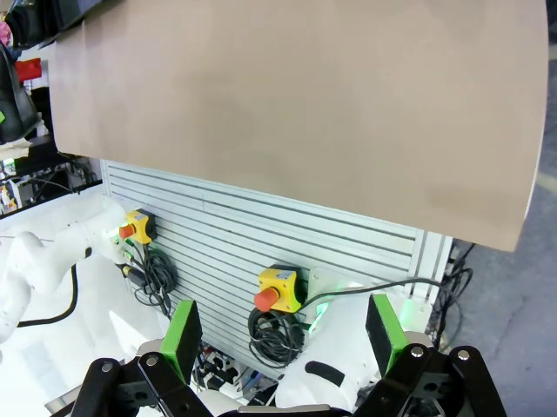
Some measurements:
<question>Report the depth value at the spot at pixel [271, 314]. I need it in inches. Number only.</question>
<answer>27.8</answer>
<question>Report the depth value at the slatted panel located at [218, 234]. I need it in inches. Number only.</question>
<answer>29.0</answer>
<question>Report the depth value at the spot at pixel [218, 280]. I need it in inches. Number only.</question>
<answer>31.7</answer>
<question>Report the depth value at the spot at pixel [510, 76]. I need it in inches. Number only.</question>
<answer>8.9</answer>
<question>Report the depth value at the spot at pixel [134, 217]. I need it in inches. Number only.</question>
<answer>33.4</answer>
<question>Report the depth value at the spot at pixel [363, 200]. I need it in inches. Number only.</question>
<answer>14.4</answer>
